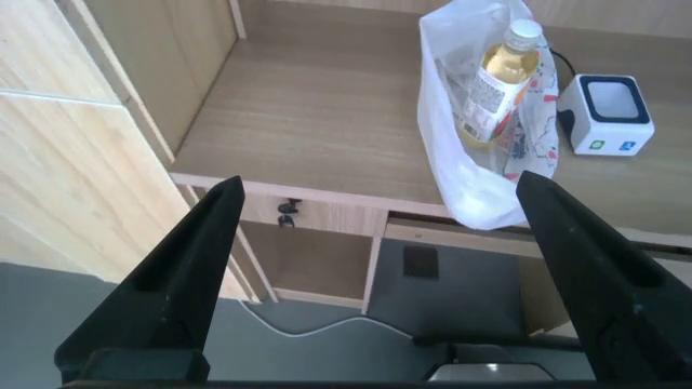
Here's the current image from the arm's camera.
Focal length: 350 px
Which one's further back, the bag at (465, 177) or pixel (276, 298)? Pixel (276, 298).
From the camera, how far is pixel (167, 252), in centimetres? About 9.3cm.
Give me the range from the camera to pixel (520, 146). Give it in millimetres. About 517mm.
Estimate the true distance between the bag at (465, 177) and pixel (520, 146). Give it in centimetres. About 17.2cm.
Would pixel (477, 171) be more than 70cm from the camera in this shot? No.
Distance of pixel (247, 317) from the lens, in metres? About 1.083m.
